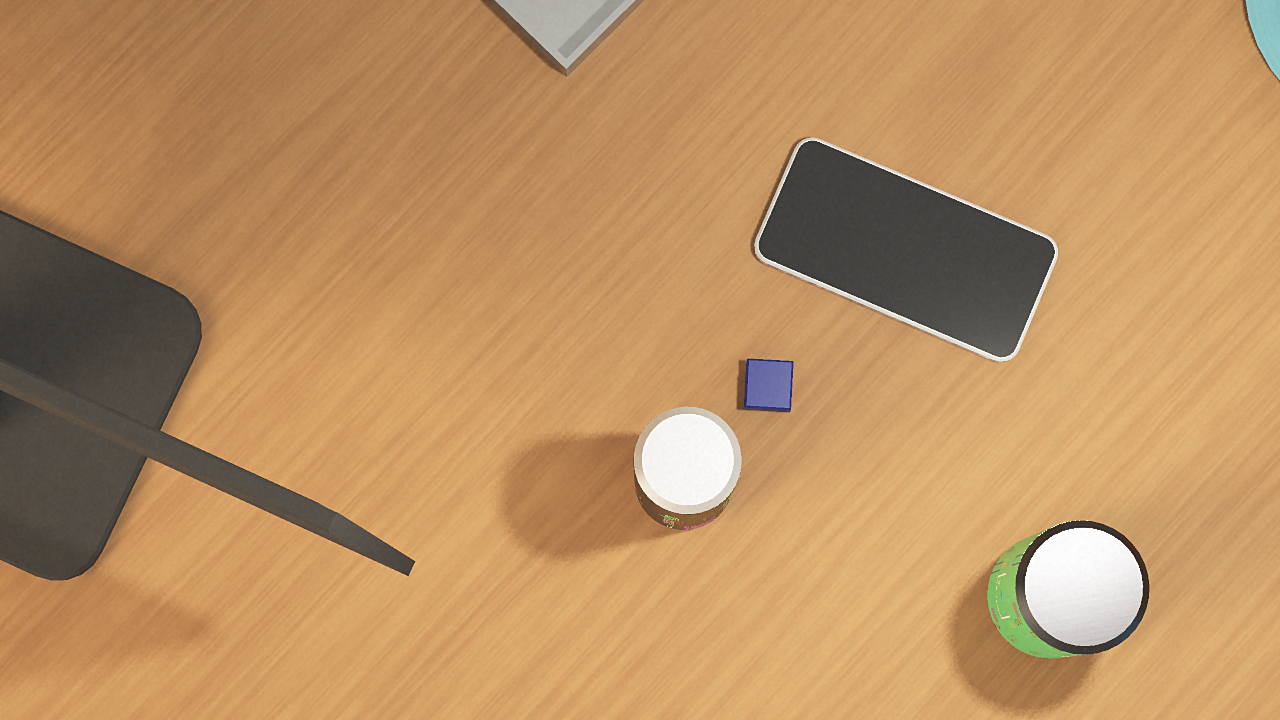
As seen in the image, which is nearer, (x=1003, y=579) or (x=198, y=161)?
(x=1003, y=579)

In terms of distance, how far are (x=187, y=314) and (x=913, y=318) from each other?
391 millimetres

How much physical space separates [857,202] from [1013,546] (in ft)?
0.668

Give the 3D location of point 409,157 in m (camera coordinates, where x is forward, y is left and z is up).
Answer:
(1.525, 0.126, 0.110)

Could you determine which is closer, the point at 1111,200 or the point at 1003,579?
the point at 1003,579

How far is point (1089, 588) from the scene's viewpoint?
4.508 ft

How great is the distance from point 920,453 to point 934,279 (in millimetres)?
94

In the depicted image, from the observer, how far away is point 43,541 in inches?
58.63

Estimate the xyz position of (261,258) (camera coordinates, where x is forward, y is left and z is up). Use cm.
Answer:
(151.8, 20.5, 5.5)

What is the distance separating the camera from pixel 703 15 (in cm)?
153.4

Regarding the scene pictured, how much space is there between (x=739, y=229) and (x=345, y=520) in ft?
1.723

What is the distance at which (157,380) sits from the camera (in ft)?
4.921

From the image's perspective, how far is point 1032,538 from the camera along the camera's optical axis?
4.599ft

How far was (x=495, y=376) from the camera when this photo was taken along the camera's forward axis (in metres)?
1.510

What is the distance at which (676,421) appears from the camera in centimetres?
137.2

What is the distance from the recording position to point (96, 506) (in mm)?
1492
